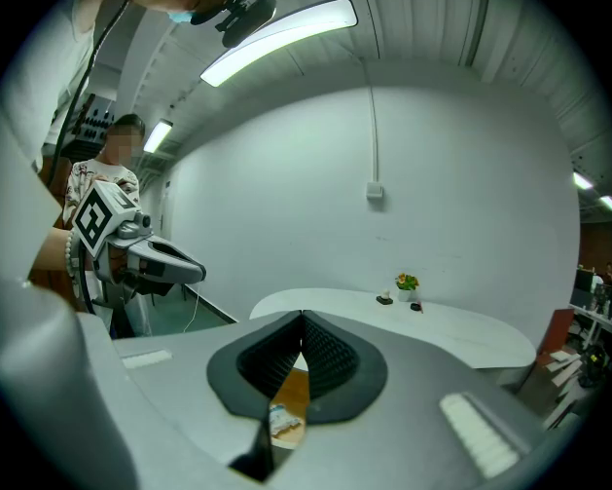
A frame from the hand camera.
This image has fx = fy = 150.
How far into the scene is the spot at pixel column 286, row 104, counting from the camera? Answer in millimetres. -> 940
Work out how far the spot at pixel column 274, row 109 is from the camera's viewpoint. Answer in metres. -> 0.99
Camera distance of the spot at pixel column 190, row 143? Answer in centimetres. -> 173
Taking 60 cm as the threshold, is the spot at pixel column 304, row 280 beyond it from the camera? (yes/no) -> yes
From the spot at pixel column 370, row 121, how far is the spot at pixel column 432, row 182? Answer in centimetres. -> 52
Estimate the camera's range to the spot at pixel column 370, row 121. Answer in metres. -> 0.70
